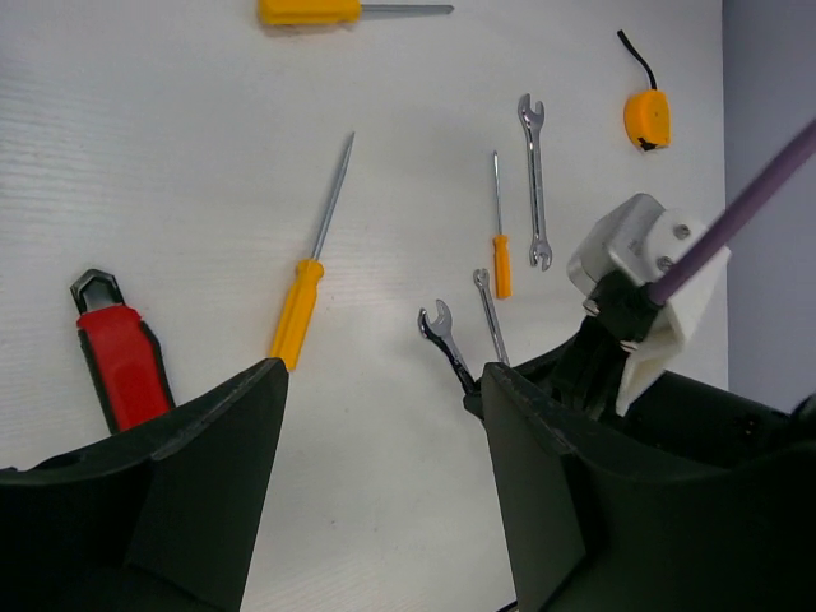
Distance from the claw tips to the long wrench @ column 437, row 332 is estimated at twenty-one centimetres.
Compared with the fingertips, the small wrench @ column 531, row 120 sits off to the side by eleven centimetres to the right.
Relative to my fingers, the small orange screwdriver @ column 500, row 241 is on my right.
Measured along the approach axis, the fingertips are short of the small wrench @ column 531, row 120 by thirty-two centimetres.
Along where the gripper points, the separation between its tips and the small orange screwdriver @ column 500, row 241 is twenty-two centimetres.
